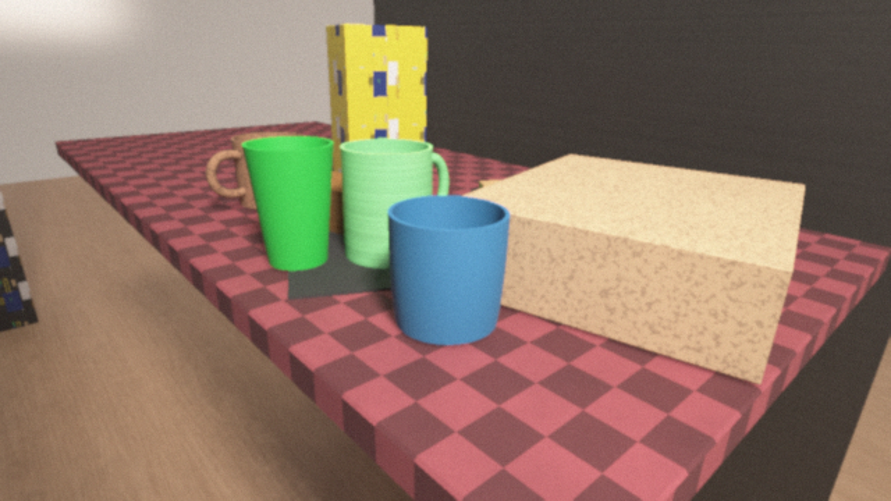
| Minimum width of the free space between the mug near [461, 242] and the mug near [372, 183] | 3.0 centimetres |
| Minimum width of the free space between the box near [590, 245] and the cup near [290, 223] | 10.7 centimetres |
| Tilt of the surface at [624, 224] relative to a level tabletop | 0 degrees |
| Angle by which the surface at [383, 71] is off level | 90 degrees |
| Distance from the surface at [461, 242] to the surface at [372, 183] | 14.2 centimetres |
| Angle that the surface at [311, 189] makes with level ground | 84 degrees |
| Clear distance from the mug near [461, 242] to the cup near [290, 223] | 8.0 centimetres |
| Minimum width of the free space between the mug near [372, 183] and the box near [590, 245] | 4.7 centimetres |
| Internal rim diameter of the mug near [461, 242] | 7.3 centimetres |
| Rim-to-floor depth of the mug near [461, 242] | 7.0 centimetres |
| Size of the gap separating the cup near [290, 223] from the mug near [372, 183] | 0.6 centimetres |
